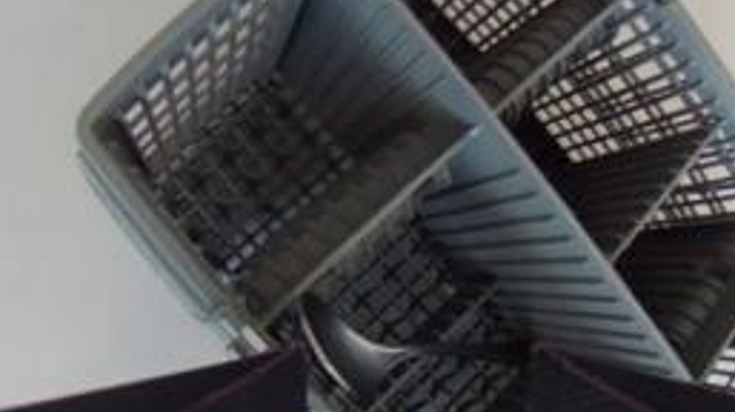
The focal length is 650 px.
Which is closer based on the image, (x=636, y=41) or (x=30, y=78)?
(x=636, y=41)

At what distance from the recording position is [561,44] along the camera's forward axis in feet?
0.58

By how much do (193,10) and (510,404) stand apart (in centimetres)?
17.5

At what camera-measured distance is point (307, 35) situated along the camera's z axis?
0.20 m

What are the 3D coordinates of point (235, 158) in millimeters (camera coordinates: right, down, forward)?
(-51, -18, 246)

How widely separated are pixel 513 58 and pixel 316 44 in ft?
0.20

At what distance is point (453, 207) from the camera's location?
202mm

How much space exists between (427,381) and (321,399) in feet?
0.35

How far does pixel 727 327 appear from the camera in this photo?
179 mm

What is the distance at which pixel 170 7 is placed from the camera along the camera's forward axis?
248mm

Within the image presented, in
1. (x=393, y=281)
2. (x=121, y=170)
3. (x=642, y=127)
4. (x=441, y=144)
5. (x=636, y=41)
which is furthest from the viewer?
(x=393, y=281)

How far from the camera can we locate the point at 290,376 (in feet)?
0.40

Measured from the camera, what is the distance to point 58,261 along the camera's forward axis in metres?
0.23

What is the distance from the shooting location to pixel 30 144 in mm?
230

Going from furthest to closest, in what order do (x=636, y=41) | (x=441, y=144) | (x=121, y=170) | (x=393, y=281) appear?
1. (x=393, y=281)
2. (x=636, y=41)
3. (x=441, y=144)
4. (x=121, y=170)

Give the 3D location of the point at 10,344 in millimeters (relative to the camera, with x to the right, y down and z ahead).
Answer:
(-139, 53, 221)

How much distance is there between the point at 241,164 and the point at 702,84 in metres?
0.17

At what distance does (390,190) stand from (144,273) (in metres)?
0.12

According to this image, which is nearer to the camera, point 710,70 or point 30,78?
point 710,70

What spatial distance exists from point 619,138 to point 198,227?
0.532ft

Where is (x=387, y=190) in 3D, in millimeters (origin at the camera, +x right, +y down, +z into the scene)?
(5, -4, 157)

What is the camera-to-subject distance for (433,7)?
0.26 metres

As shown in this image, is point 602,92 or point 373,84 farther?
point 602,92
